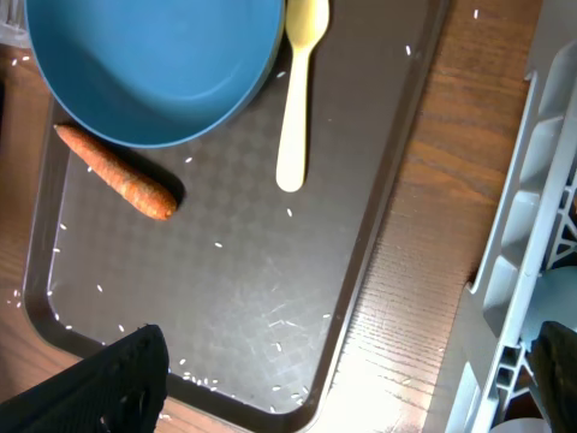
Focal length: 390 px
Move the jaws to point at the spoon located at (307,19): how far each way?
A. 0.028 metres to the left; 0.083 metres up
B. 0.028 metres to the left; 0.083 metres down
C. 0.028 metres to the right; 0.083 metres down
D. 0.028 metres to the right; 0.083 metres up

A

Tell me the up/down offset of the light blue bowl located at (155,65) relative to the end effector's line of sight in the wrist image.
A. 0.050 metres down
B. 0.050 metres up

B

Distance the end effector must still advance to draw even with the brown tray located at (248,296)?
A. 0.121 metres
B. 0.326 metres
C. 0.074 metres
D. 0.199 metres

D

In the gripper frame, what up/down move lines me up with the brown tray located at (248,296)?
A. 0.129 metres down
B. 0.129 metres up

A

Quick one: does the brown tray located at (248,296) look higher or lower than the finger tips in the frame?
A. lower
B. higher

B

